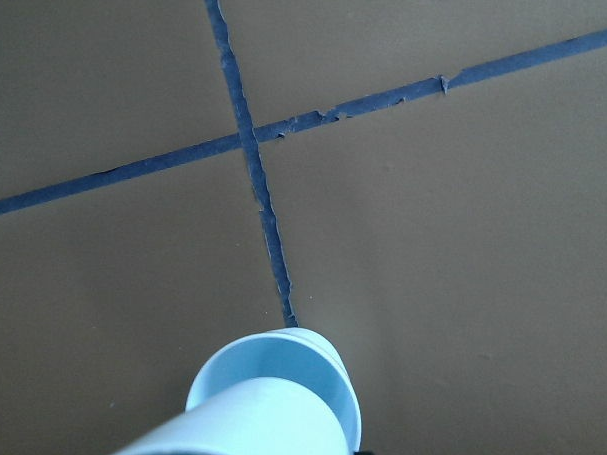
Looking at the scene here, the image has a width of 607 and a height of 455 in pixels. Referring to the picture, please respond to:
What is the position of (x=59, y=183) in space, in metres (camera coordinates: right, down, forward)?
(-0.161, -0.029, 0.306)

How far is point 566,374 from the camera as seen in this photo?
0.266 metres

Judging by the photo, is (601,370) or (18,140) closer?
(601,370)

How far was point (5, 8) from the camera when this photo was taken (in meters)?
0.318

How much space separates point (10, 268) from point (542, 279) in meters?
0.336

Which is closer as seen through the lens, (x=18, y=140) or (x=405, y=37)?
(x=405, y=37)

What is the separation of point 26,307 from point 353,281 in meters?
0.214

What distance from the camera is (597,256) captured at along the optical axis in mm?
268

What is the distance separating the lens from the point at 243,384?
0.153m

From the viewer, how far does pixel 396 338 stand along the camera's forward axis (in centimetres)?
27.8

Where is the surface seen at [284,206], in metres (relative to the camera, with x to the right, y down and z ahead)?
(-0.012, -0.013, 0.289)

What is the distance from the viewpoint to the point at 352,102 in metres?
0.288

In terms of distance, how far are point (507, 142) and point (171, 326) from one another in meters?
0.236

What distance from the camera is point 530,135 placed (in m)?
0.276

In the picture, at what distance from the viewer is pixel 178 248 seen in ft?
0.969

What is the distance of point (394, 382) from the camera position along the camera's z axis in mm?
276

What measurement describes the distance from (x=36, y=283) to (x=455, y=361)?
0.887 feet

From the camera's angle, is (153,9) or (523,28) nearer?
(523,28)

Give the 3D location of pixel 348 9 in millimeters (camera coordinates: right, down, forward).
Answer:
(28, -137, 292)

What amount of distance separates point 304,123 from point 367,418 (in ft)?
0.606

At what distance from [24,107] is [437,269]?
290 millimetres
